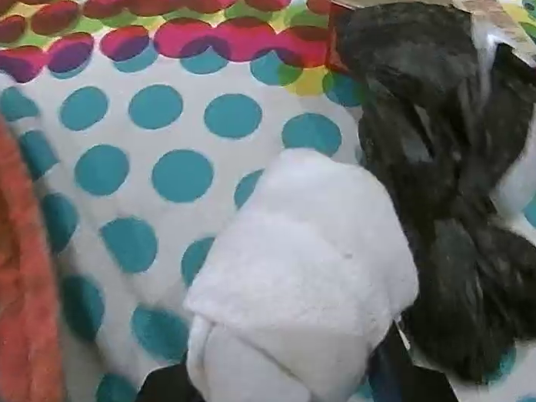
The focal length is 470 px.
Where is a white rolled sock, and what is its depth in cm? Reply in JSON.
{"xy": [296, 287], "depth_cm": 9.2}
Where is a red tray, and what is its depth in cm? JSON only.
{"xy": [11, 210], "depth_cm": 13.1}
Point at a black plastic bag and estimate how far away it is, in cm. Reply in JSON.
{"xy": [457, 210], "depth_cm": 14.8}
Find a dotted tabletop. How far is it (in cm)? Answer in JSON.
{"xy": [150, 133], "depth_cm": 19.3}
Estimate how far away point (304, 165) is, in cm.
11.4
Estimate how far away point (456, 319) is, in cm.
13.7
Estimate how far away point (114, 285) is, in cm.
15.0
